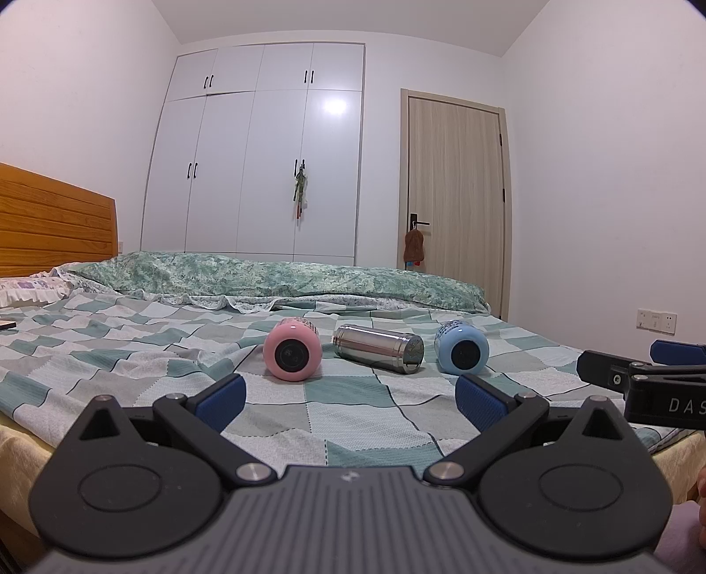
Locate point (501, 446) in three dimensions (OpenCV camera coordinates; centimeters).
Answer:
(3.6, 3.6, 6.8)

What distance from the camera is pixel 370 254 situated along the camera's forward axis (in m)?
2.367

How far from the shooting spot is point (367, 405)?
354mm

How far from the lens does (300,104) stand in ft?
7.460

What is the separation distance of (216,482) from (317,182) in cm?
243.3

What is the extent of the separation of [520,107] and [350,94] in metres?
1.414

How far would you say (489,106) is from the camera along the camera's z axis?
7.727ft

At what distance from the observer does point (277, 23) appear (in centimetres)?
212.9

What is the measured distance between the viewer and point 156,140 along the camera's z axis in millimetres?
2221

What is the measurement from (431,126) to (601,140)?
136.5cm

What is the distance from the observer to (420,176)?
7.739ft

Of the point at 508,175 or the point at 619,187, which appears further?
the point at 508,175

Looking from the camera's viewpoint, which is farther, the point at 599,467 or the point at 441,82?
the point at 441,82

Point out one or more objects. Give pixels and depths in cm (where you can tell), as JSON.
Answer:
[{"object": "blue cup", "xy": [461, 347], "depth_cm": 47.9}, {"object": "checked bedspread", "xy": [133, 353], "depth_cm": 41.0}, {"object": "wooden headboard", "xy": [53, 221]}, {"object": "closed wooden door", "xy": [454, 190], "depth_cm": 237.9}, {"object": "rolled green floral quilt", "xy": [274, 278], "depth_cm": 120.1}, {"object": "steel cup", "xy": [377, 348], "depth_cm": 52.7}]

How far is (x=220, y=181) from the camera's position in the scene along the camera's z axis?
7.466ft

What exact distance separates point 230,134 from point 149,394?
8.207ft

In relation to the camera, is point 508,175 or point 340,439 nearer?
point 340,439

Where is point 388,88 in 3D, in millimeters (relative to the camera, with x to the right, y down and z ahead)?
(290, -1681, 2306)
